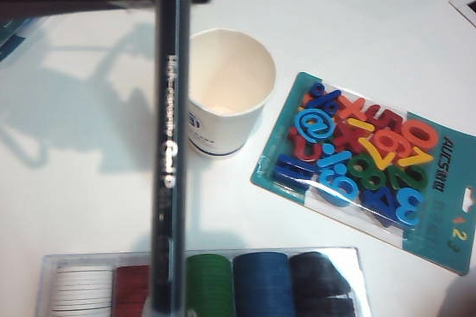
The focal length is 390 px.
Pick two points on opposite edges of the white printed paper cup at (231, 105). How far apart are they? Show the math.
True size ~ 9.2 cm
Opposite edges: (230, 153), (233, 30)
Size in the image = sqrt((233 - 230)**2 + (153 - 30)**2) = 123 px
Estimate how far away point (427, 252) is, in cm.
30.3
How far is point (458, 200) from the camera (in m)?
0.322
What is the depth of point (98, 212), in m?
0.307
